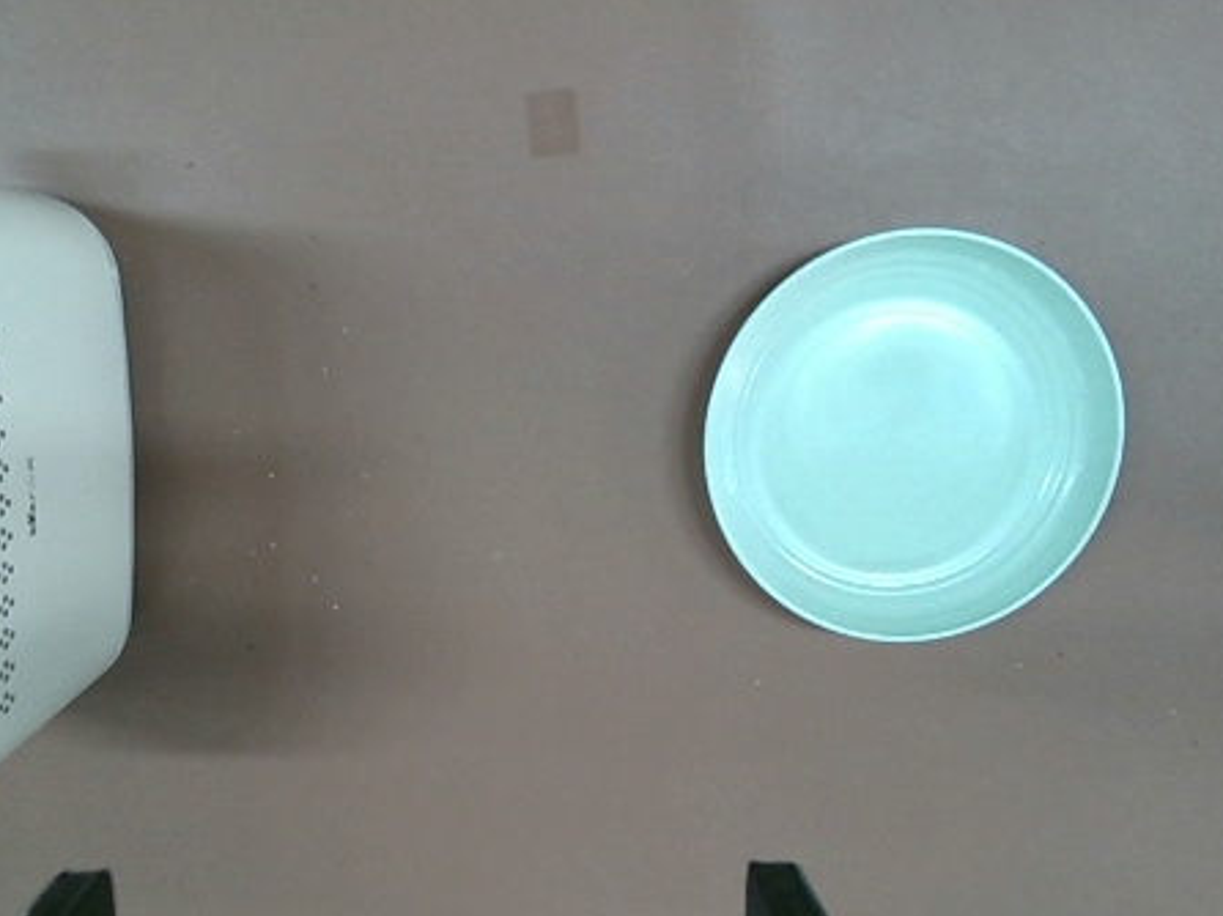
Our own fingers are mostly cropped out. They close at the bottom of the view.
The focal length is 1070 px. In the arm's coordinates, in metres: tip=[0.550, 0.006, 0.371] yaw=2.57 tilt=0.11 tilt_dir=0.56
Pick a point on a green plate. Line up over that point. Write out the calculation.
Green plate: at (914, 437)
Where the gripper would land: (521, 468)
Offset right in the image ≈ 0.194 m
Offset up in the image ≈ 0.014 m
Image right, in the arm's axes = (cos(yaw), sin(yaw)) = (cos(2.57), sin(2.57)) = (-0.841, 0.541)
Image up, in the arm's axes = (-sin(yaw), cos(yaw)) = (-0.541, -0.841)
Move = offset right * image right + offset up * image up = 0.194 * (-0.841, 0.541) + 0.014 * (-0.541, -0.841) = (-0.171, 0.093) m
Goal = tip + move = (0.550, 0.006) + (-0.171, 0.093) = (0.379, 0.099) m
Distance to move = sqrt((-0.171)^2 + 0.093^2) = 0.195 m
Lined up to begin with (within 0.02 m)? 0.195 >= 0.02, so no
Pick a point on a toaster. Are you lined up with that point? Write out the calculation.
Toaster: at (4, 478)
Where the gripper would land: (521, 468)
Offset right in the image ≈ -0.189 m
Offset up in the image ≈ 0.024 m
Image right, in the arm's axes = (cos(yaw), sin(yaw)) = (cos(2.57), sin(2.57)) = (-0.841, 0.541)
Image up, in the arm's axes = (-sin(yaw), cos(yaw)) = (-0.541, -0.841)
Move = offset right * image right + offset up * image up = -0.189 * (-0.841, 0.541) + 0.024 * (-0.541, -0.841) = (0.146, -0.122) m
Goal = tip + move = (0.550, 0.006) + (0.146, -0.122) = (0.696, -0.116) m
Distance to move = sqrt(0.146^2 + (-0.122)^2) = 0.190 m
Lined up (within 0.02 m)? 0.190 >= 0.02, so no
